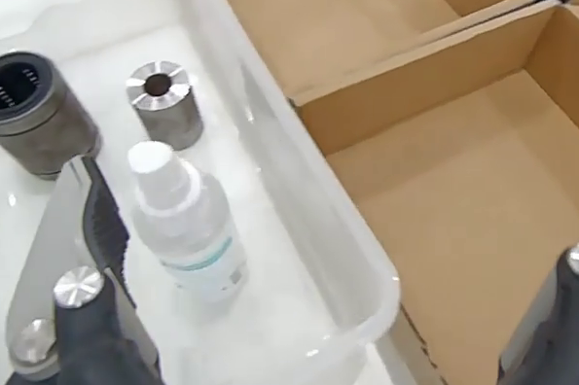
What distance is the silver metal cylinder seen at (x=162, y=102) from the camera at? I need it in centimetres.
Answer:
28.1 cm
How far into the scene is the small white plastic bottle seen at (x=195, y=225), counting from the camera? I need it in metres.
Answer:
0.190 m
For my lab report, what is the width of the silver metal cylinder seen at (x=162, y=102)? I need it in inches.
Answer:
1.4 in
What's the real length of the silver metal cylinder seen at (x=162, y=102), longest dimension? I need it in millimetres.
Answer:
62 mm
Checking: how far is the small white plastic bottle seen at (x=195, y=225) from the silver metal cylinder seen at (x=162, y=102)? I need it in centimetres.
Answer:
11.9 cm
